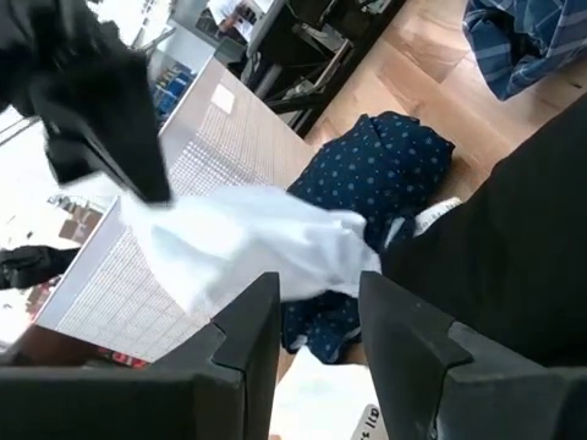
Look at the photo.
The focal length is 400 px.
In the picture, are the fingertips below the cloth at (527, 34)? Yes.
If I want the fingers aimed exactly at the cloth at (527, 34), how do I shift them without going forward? Move 14.8 cm to the right and 8.1 cm up.
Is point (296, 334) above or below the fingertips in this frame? In the frame, point (296, 334) is below the fingertips.
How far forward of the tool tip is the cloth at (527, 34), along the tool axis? That'd be 18.3 cm.
